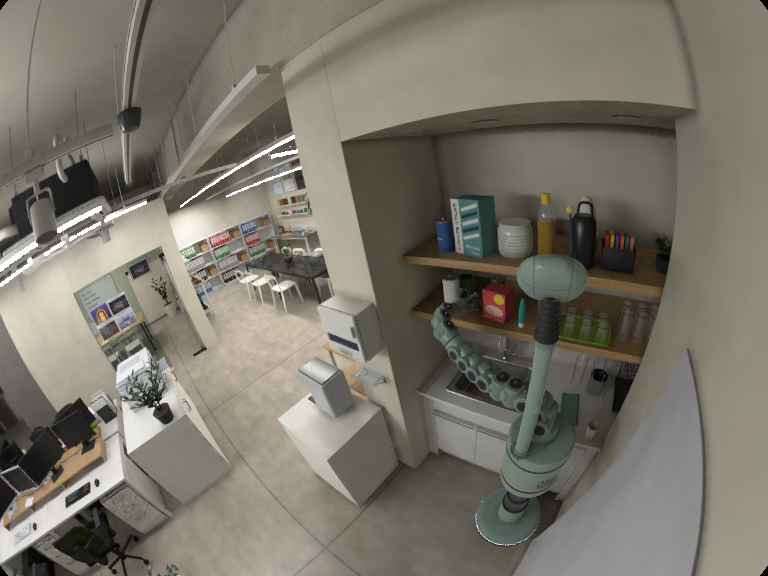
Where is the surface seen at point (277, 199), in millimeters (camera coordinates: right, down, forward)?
(-3369, -2800, 8317)

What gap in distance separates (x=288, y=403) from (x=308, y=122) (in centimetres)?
297.1

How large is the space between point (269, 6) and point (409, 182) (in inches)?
51.15

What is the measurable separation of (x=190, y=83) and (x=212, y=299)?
6.252 metres

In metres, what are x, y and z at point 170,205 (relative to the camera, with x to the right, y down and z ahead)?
(-5.987, -2.313, 6.218)

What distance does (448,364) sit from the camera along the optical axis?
77.94 inches

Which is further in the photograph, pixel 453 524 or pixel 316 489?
pixel 316 489

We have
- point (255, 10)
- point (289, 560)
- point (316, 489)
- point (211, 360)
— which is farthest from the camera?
point (211, 360)

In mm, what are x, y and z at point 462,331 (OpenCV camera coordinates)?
(610, 338, 2145)

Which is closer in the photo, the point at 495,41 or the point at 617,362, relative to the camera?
the point at 495,41

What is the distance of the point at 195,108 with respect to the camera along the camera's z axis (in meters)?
1.938

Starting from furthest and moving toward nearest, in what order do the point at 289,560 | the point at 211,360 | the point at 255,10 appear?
the point at 211,360, the point at 289,560, the point at 255,10

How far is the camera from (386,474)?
2025 mm

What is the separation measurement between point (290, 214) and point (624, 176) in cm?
808.3

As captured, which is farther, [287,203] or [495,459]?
[287,203]

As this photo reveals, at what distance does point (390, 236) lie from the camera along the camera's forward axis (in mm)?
1396

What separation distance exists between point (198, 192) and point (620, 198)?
6.112 m

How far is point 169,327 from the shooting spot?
18.890 ft

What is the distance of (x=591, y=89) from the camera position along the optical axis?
0.461 m

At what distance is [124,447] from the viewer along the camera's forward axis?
5.806ft

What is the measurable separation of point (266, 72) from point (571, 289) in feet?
4.926

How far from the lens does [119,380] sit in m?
1.760

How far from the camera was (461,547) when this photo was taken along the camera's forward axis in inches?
53.34
